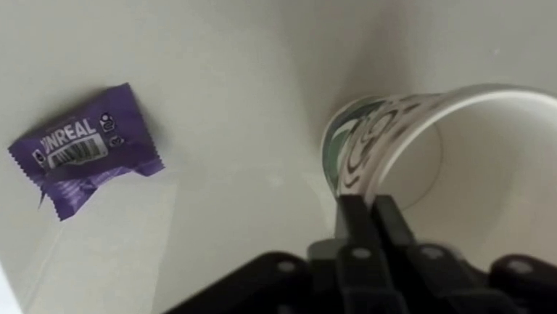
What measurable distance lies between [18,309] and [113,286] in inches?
2.51

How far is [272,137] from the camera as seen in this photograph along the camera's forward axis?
29.1 cm

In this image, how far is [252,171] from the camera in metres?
0.30

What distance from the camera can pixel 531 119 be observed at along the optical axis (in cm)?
19.2

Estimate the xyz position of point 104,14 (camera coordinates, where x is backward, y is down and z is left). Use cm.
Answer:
(-25.5, -6.8, 8.3)

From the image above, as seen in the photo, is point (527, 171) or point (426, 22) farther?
point (426, 22)

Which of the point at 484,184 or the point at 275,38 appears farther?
the point at 275,38

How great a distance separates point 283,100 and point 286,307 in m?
0.18

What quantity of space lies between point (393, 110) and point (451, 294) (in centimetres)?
10.4

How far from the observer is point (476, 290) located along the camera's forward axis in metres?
0.10

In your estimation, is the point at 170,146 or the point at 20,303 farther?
the point at 20,303

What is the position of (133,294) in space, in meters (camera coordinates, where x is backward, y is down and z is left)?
(-0.333, 0.087, 0.092)

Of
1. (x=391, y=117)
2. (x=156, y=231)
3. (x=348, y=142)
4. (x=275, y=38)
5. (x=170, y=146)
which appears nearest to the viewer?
(x=391, y=117)

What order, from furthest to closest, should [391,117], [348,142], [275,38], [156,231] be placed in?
[156,231] → [275,38] → [348,142] → [391,117]

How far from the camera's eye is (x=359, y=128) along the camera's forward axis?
0.726 ft

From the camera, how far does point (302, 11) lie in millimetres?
262

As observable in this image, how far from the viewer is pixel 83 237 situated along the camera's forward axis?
0.31 m

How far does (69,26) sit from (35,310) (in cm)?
18.6

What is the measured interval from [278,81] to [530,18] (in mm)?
131

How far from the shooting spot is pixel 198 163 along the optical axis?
295 millimetres

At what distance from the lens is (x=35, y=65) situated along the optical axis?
263 mm

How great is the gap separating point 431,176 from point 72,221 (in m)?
0.20

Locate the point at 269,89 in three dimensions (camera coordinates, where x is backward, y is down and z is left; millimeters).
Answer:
(-278, -35, 5)
